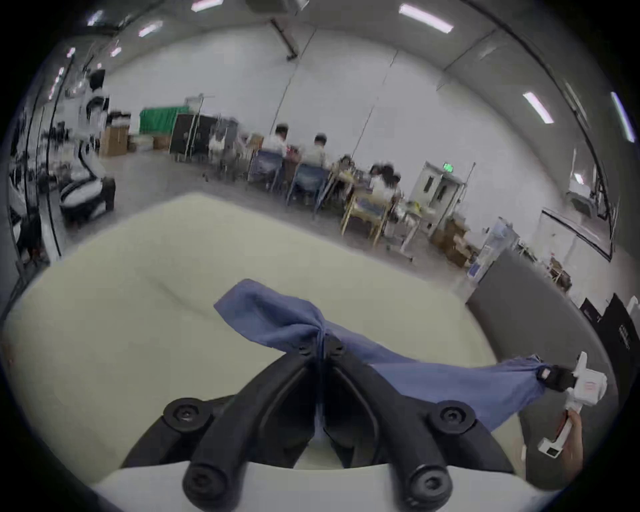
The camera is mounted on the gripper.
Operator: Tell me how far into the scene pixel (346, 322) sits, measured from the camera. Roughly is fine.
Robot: 57 cm
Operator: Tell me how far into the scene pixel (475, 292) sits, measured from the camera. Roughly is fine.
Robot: 99 cm
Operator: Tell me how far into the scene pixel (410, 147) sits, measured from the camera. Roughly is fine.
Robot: 447 cm
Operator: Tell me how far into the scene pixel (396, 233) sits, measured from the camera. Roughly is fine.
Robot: 376 cm
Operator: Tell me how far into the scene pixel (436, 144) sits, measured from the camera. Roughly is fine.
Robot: 426 cm
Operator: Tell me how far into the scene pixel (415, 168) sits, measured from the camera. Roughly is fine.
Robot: 472 cm
